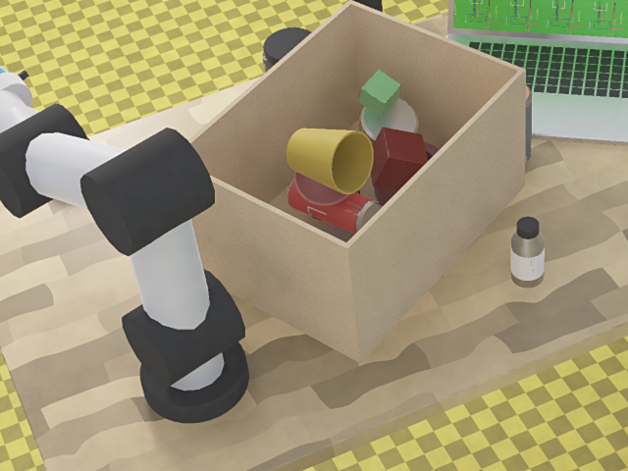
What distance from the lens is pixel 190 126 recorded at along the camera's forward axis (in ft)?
7.80

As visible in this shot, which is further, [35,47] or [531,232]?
[35,47]

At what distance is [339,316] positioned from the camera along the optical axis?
1.97 m

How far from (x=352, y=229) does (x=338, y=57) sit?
0.981 feet

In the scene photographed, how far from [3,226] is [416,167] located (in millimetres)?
626

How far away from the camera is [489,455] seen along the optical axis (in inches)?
113.91

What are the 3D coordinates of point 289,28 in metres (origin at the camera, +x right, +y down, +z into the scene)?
(-0.036, -0.311, 2.292)

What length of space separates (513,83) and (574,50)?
0.39 meters

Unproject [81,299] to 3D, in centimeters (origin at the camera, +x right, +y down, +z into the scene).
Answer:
(-32.7, 9.0, 214.0)

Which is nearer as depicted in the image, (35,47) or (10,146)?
(10,146)

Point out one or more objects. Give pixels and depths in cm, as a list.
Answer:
- block [380,93]: 216.8 cm
- laptop [558,60]: 238.6 cm

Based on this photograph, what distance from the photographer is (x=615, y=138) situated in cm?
225.0

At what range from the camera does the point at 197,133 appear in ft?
6.66

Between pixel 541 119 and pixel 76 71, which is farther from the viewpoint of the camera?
pixel 76 71

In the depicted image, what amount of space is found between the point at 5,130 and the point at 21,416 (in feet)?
4.03

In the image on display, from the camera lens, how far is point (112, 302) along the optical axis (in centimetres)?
213.0

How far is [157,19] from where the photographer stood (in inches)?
155.44

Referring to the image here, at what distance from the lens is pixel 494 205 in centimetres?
215.5
